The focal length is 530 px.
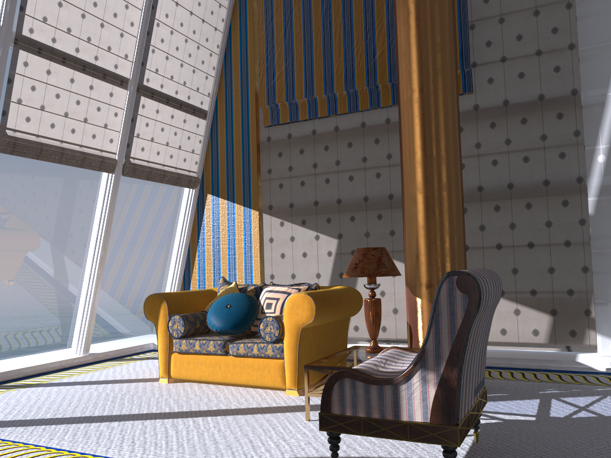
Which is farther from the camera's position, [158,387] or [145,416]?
[158,387]

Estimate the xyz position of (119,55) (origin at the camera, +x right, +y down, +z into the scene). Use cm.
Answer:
(-215, -195, 577)

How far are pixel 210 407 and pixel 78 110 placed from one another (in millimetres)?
3416

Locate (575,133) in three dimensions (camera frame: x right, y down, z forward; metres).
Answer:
(2.62, -1.02, 5.37)

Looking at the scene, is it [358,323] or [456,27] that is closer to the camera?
[456,27]

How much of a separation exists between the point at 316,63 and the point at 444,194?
10.3 feet

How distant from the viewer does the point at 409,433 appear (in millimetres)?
2359

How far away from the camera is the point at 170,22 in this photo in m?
6.33

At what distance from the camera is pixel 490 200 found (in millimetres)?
5697

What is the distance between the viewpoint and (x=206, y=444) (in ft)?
10.1

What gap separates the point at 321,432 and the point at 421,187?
2012 millimetres

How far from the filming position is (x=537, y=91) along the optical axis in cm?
554

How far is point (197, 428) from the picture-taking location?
3402 mm

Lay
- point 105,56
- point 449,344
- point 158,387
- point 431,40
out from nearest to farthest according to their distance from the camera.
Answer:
point 449,344, point 431,40, point 158,387, point 105,56

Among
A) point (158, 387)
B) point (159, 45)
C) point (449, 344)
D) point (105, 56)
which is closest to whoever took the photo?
point (449, 344)

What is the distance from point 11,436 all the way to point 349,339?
12.6ft

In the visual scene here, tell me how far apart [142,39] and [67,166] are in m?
24.4

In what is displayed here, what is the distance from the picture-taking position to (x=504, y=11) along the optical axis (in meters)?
5.72

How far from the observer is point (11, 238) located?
25445 mm

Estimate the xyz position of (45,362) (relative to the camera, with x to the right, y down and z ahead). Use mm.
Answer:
(-2929, 1380, 5717)

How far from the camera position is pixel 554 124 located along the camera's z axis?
5.45 meters

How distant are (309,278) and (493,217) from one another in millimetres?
2309

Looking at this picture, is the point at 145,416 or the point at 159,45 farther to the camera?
the point at 159,45
